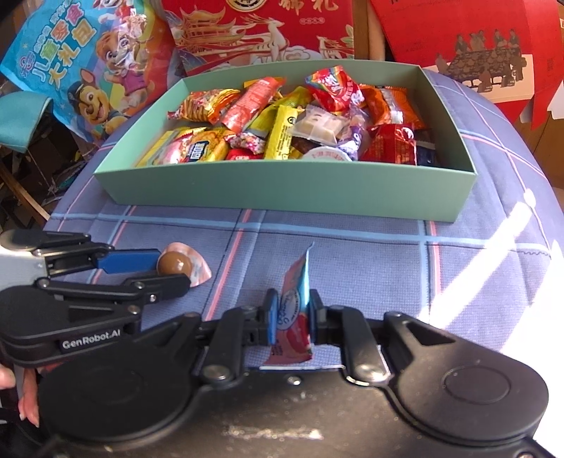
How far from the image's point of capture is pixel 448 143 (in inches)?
8.13

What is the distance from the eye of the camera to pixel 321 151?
0.674 ft

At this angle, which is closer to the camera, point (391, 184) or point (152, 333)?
point (152, 333)

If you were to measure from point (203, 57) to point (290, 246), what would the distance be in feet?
1.356

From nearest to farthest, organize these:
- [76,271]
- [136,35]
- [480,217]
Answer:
[76,271] < [480,217] < [136,35]

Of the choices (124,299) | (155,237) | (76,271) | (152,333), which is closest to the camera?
(152,333)

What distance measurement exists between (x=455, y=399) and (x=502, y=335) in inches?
6.21

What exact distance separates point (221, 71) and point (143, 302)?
14.35 inches

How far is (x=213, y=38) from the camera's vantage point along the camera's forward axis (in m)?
0.352

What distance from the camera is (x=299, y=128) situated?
24.6 centimetres

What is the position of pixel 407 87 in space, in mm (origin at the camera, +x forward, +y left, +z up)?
(313, -168, 211)

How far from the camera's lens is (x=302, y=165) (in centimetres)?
18.5

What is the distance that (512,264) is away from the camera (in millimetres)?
164

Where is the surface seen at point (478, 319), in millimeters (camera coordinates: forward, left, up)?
(149, -136, -64)

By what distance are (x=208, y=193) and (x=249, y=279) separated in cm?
9.1

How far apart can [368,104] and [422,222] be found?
188 mm

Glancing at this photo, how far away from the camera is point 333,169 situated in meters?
0.183

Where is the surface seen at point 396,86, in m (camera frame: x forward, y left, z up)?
(0.317, -0.151, 0.213)

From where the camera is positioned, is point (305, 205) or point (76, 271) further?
point (305, 205)

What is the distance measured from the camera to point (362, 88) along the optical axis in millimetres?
321

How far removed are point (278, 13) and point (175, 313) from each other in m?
0.433

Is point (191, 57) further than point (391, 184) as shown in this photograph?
Yes

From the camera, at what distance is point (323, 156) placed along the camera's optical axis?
0.208 metres
